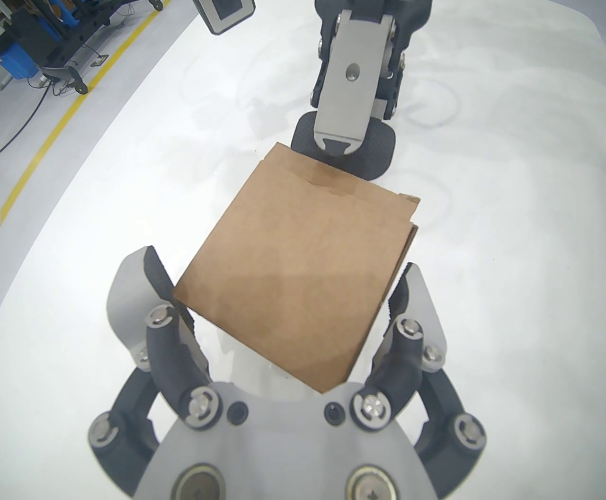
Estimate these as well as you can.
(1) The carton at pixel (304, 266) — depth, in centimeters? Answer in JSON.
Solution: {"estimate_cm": 9}
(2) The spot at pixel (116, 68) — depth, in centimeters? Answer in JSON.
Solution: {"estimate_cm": 140}
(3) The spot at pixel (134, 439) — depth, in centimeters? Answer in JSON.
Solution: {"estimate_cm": 6}
